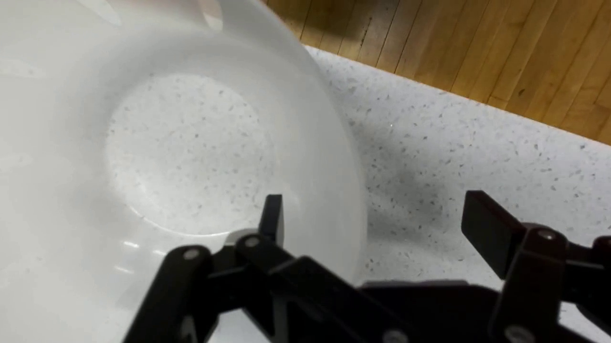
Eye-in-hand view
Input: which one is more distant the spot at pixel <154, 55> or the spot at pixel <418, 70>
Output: The spot at pixel <418, 70>.
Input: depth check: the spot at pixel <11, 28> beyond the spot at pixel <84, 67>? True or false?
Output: False.
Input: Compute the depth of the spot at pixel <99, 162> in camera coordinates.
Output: 8.7 inches.
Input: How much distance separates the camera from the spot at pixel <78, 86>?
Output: 7.8 inches.
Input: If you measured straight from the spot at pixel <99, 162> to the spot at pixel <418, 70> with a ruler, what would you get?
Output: 38.4 inches.
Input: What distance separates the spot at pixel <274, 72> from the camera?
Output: 7.9 inches.
